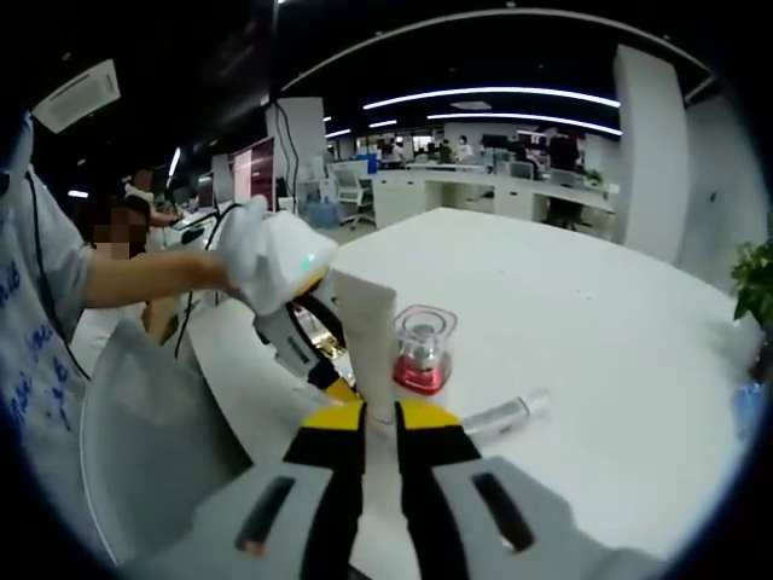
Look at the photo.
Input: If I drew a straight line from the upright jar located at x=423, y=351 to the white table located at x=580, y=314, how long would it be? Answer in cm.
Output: That's roughly 41.7 cm.
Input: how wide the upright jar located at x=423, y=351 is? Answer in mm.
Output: Something like 34 mm.
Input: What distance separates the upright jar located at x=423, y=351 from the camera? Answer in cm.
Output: 16.0 cm, roughly.
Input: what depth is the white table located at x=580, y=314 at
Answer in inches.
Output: Roughly 15.0 in.
